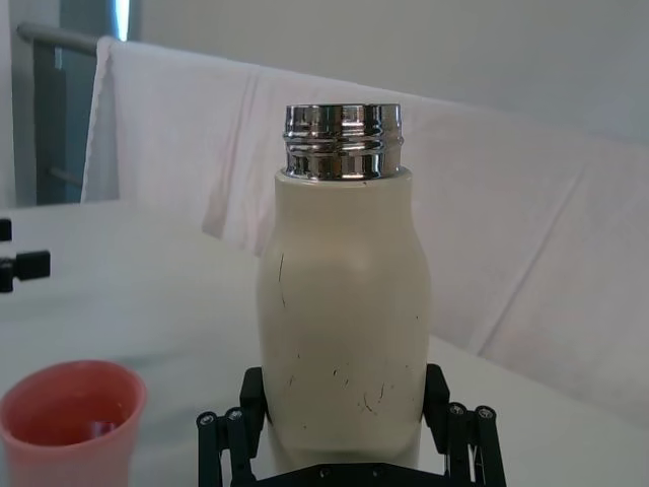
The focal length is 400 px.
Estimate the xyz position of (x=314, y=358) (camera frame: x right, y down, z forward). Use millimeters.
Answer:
(-4, 36, 132)

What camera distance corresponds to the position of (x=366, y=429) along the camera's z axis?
14.0cm

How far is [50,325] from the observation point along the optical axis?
0.393m

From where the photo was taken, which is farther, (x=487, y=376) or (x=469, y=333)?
(x=469, y=333)

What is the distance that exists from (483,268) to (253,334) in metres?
0.317

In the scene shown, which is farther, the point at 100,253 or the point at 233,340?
the point at 100,253

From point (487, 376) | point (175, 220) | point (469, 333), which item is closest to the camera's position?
point (487, 376)

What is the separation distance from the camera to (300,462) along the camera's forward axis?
14.8 cm

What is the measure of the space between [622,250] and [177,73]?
790mm

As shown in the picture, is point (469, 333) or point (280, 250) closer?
point (280, 250)

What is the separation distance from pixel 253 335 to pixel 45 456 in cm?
27.7

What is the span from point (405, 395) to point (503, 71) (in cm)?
72.8

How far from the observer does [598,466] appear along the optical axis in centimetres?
37.5

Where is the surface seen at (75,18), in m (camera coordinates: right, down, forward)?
(-0.655, -0.600, 1.027)

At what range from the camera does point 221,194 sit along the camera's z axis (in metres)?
0.769

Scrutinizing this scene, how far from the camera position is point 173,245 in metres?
0.661

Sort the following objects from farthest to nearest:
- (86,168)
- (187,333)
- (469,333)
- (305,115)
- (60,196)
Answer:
(60,196), (86,168), (469,333), (187,333), (305,115)

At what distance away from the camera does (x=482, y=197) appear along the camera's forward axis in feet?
1.747

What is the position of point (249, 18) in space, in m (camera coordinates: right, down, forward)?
(-0.183, -0.543, 0.931)

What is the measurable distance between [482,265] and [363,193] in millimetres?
470

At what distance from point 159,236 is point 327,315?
0.623 metres

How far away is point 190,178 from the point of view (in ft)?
2.630

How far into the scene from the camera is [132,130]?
86.2 cm
